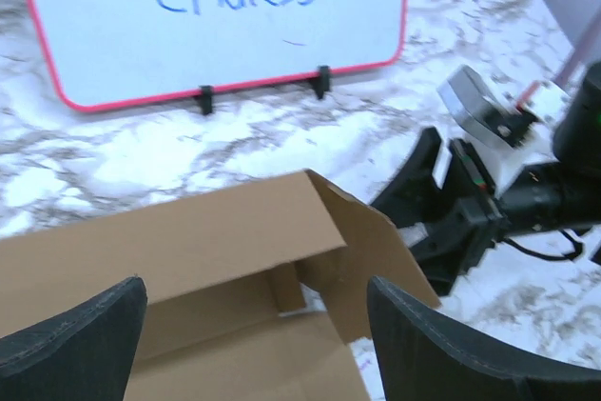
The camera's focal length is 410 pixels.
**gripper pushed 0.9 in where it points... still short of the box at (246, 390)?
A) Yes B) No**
A)

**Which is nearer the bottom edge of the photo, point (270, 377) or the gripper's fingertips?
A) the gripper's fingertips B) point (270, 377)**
B)

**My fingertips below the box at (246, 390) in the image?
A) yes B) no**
B)

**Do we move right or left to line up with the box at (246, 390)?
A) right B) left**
B)

